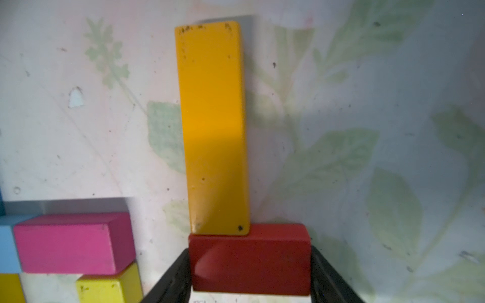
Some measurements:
my fingertips and the red block located at (260, 262): how far apart?
roughly 12mm
Can you see if the yellow block located at (209, 46) is left of the fingertips? Yes or no?
Yes.
How far does the arm still need to advance before the fingertips are even with the yellow block located at (209, 46)?
Still 24mm.
